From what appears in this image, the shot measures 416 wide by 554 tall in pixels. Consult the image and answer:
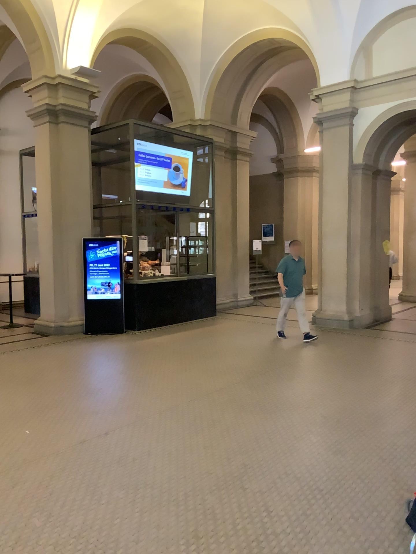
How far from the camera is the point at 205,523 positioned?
2693 mm

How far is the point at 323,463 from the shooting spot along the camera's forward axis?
3.42 m

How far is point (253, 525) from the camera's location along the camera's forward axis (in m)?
2.68

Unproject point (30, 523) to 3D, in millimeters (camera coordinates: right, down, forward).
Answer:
(-1041, 1490, 2713)

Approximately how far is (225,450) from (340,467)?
0.87m

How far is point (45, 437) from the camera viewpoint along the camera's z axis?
391 centimetres

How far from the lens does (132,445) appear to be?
12.2 ft

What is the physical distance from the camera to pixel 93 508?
2850 mm

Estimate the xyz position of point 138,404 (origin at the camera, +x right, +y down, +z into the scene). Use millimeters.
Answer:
(-690, 1351, 4648)

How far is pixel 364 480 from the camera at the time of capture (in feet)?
10.4

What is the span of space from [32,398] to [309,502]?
10.4 ft

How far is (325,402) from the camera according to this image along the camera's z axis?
15.4 ft

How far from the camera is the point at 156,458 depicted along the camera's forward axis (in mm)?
3488

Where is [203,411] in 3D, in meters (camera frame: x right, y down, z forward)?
(-0.03, 1.36, 4.47)
